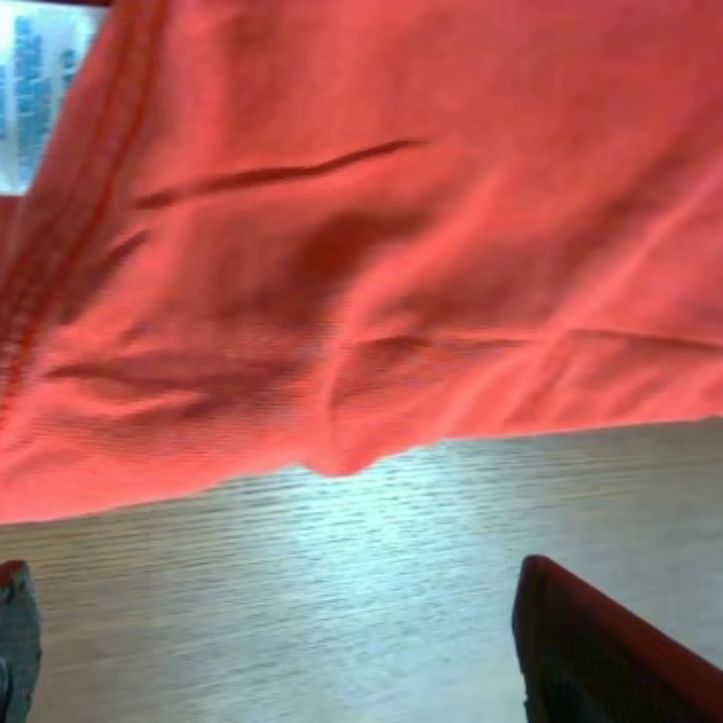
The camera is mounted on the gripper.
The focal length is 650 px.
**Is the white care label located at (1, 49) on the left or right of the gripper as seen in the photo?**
left

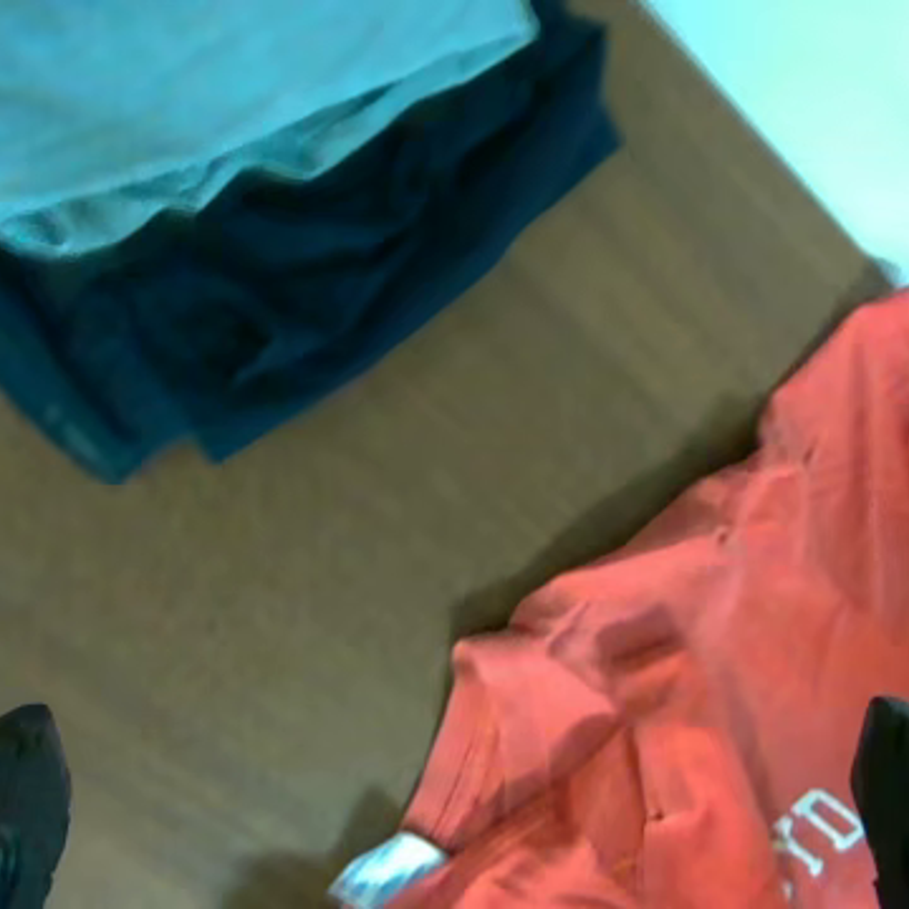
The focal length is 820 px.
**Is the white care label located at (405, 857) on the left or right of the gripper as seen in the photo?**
left

